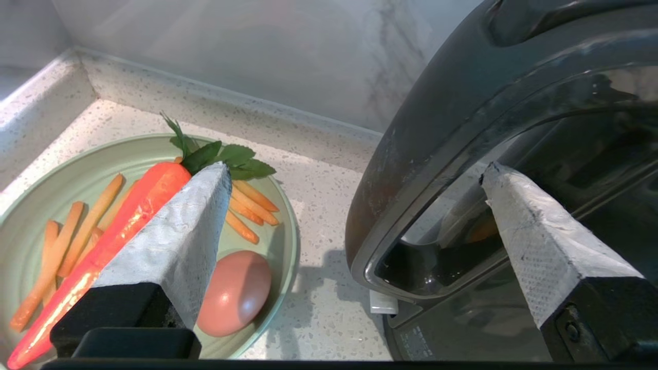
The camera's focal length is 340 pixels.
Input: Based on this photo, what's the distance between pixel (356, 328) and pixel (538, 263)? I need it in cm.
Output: approx. 18.5 centimetres
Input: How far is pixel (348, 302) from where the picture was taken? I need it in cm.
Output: approx. 26.3 centimetres
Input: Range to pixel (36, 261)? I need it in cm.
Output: approx. 23.7 centimetres
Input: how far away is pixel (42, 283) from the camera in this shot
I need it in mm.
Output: approx. 223 millimetres
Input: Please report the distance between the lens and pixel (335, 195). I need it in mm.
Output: approx. 319 millimetres
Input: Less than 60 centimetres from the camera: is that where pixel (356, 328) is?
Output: yes
